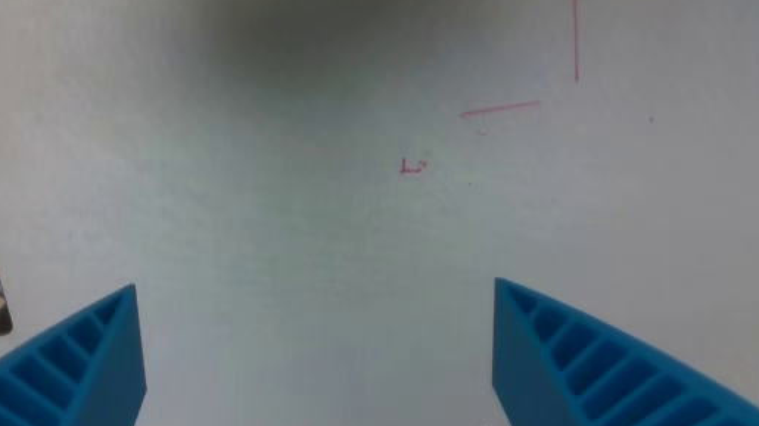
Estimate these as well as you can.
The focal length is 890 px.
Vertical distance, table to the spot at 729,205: 0.0 centimeters.
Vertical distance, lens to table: 37.7 centimeters.
